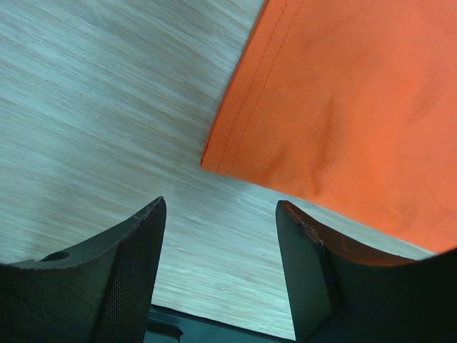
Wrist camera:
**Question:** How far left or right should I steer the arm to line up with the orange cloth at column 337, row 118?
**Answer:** Right 0.07 m.

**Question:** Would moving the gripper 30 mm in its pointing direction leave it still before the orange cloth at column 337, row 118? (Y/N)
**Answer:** Y.

